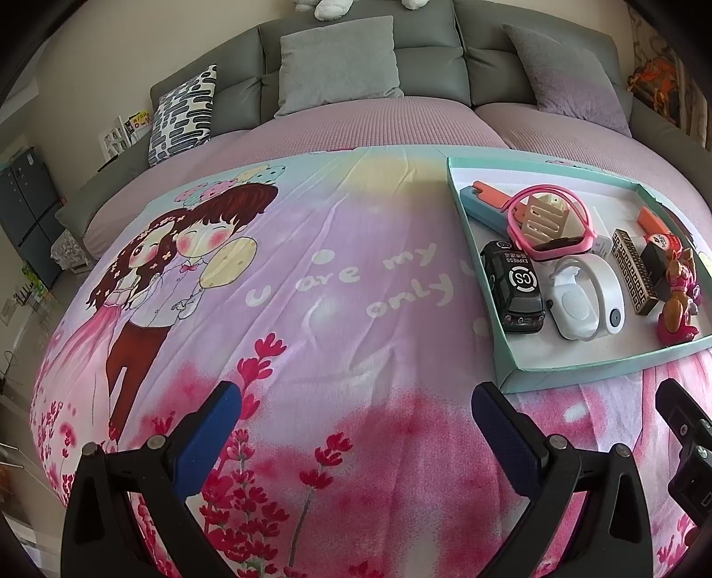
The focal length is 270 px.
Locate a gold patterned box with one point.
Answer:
(631, 271)

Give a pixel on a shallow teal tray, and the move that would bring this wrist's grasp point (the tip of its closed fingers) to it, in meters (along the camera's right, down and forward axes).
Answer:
[525,378], offset (0.080, -0.001, -0.024)

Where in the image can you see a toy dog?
[678,303]

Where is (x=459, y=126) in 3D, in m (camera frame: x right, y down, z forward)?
(0.199, -0.342, 0.410)

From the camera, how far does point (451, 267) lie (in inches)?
7.37

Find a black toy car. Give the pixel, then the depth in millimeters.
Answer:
(513, 289), 130 millimeters

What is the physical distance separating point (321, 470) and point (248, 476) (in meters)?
0.040

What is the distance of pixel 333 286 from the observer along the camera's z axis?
196mm

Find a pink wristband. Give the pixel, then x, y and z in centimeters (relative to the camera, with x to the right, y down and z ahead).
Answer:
(552, 222), at (13.2, -5.6, 14.2)

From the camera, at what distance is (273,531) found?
9.5 centimetres

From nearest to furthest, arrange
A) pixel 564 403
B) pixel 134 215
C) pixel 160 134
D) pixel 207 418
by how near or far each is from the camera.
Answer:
1. pixel 207 418
2. pixel 564 403
3. pixel 134 215
4. pixel 160 134

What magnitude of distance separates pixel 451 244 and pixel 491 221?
39 millimetres

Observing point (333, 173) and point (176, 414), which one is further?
point (333, 173)

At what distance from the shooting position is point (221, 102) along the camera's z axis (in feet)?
2.597

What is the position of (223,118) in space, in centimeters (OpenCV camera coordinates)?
(-53.7, -76.5, 82.6)

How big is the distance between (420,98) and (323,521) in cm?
88.9

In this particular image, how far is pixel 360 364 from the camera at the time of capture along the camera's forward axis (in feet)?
0.504

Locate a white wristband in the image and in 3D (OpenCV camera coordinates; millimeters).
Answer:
[587,293], at (168, -9, 144)

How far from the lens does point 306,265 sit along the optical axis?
0.704 feet

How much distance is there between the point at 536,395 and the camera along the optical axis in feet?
0.385

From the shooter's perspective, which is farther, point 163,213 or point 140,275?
point 163,213

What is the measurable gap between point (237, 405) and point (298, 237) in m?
0.172

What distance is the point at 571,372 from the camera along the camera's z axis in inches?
3.86
